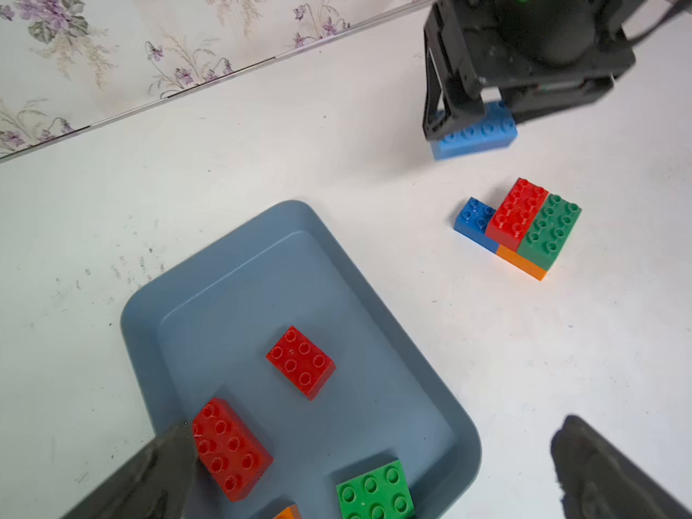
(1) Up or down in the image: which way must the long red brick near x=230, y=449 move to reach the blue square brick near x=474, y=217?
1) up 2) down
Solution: 1
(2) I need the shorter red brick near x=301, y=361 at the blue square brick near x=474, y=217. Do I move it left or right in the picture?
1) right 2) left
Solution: 1
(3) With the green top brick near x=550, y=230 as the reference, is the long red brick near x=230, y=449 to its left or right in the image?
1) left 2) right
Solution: 1
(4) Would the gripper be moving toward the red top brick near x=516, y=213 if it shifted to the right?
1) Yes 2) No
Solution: 1
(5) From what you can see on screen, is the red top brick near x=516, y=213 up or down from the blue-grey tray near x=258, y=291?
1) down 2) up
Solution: 2
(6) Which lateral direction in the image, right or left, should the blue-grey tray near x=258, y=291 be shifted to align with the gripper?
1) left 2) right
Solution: 2
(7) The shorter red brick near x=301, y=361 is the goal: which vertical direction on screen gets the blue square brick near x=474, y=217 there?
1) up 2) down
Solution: 2
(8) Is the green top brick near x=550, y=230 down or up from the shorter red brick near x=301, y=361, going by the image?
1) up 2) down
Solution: 1
